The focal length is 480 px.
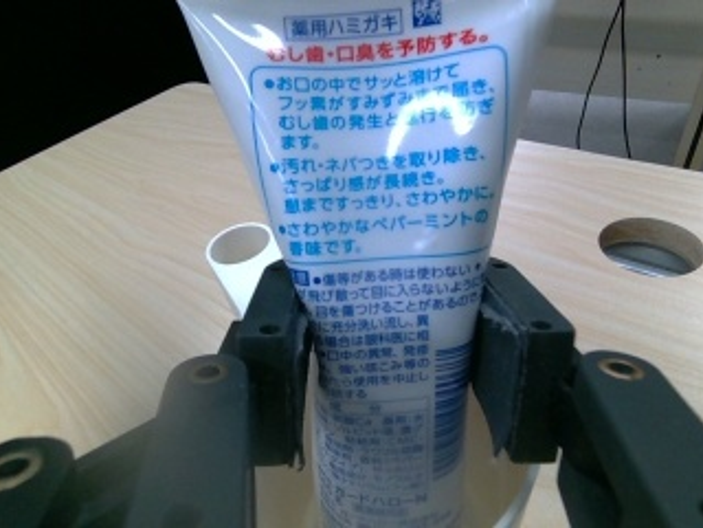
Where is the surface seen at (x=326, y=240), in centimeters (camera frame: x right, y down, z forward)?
(-0.4, -0.4, 8.0)

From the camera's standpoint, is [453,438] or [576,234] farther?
[576,234]

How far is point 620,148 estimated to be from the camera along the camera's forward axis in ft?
4.228

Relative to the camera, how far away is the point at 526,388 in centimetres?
7.6

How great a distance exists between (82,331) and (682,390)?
30.4 centimetres

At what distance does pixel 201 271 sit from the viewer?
0.996 ft

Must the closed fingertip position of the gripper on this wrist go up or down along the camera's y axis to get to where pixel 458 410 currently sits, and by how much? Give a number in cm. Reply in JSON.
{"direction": "down", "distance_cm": 1.9}

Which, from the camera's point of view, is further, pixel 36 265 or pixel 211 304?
pixel 36 265

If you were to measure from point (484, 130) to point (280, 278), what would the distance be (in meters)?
0.046

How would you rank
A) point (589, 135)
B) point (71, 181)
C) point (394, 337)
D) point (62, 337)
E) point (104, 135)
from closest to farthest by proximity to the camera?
point (394, 337) < point (62, 337) < point (71, 181) < point (104, 135) < point (589, 135)

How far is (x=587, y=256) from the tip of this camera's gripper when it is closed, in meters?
0.193

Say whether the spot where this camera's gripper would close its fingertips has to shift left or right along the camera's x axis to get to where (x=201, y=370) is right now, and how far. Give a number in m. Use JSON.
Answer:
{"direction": "left", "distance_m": 0.029}

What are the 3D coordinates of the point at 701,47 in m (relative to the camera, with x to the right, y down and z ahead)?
(0.767, -0.474, 1.055)

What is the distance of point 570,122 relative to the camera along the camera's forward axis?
1.325 metres

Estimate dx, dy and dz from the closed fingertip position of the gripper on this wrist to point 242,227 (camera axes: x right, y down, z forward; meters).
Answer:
(-0.042, -0.020, 0.043)

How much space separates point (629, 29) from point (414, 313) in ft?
4.340

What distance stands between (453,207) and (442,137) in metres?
0.011

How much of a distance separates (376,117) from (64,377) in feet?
0.827

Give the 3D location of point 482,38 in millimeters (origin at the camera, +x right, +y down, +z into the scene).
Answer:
(19, -32, 69)

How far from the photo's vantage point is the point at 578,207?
295 millimetres

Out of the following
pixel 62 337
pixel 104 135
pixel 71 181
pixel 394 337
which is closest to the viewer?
pixel 394 337

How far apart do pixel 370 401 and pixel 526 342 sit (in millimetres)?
30

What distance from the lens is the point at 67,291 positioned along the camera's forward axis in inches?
12.15

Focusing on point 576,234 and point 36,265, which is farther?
point 36,265

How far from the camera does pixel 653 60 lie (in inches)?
44.01

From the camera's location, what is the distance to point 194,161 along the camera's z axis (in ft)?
1.394

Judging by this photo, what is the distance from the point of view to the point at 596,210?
11.39 inches
